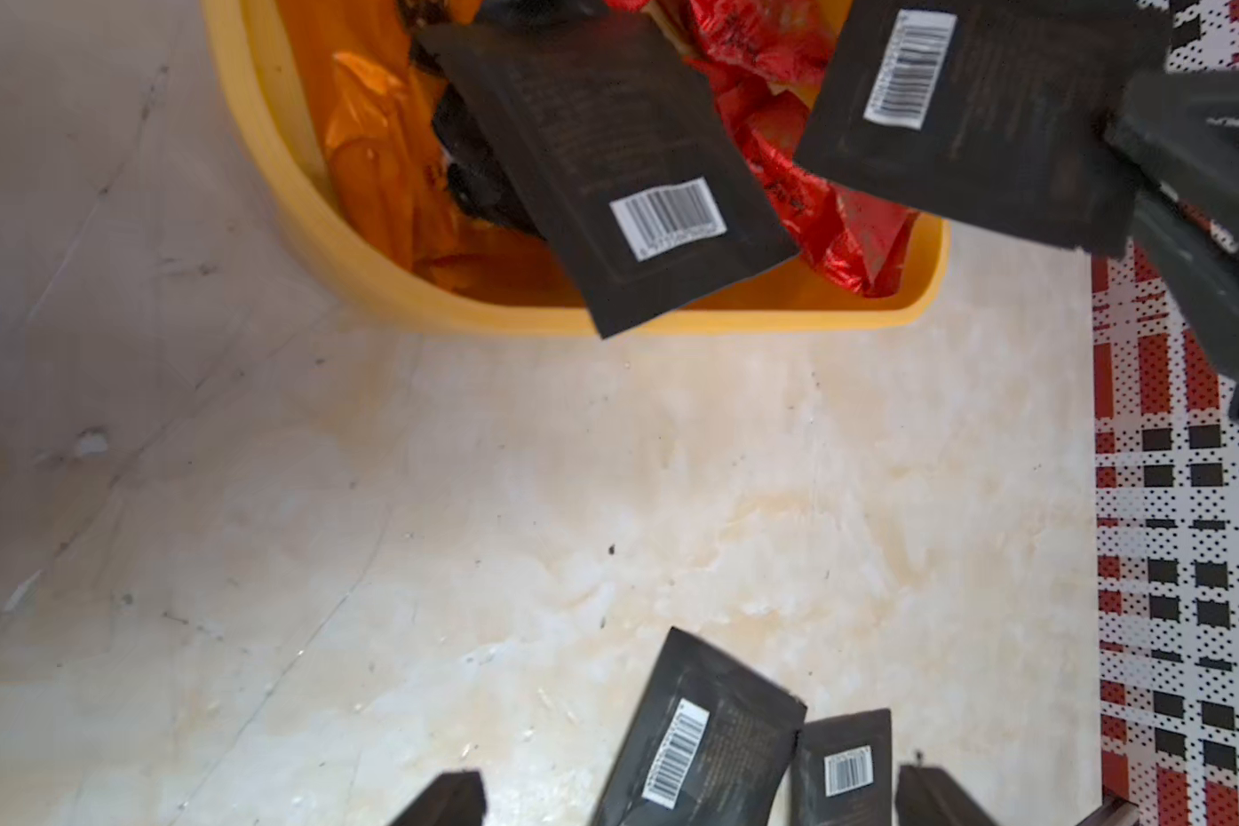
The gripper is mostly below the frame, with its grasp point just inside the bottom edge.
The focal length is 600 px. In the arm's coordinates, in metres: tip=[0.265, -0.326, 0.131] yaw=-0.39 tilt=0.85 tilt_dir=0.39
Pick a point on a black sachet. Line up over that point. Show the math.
Black sachet: pixel (979, 119)
Spot straight below the gripper: (448, 662)
Error right in the image ≈ 0.102 m
Error up in the image ≈ 0.147 m
Image right, in the arm's axes = (cos(yaw), sin(yaw)) = (cos(-0.39), sin(-0.39)) = (0.925, -0.380)
Image up, in the arm's axes = (-sin(yaw), cos(yaw)) = (0.380, 0.925)
Move = error right × image right + error up × image up = 0.102 × (0.925, -0.380) + 0.147 × (0.380, 0.925) = (0.150, 0.097) m
Goal = tip + move = (0.265, -0.326) + (0.150, 0.097) = (0.415, -0.229) m
Length of the move = √(0.150² + 0.097²) = 0.179 m
Lined up already (within 0.02 m)? 0.179 ≥ 0.02, so no
